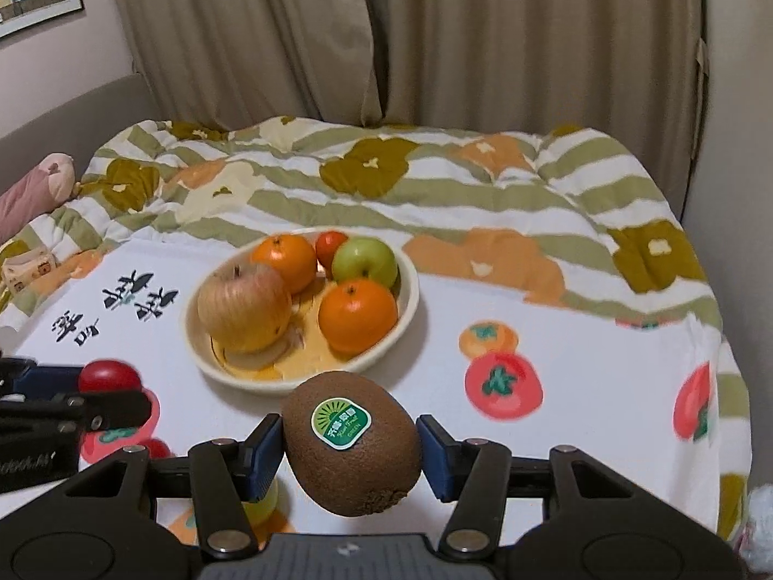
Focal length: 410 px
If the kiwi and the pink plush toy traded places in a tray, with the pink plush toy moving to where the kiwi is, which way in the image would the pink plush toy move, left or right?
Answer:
Right
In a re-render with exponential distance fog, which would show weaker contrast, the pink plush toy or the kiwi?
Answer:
The pink plush toy
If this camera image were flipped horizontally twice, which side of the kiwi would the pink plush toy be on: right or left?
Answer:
Left
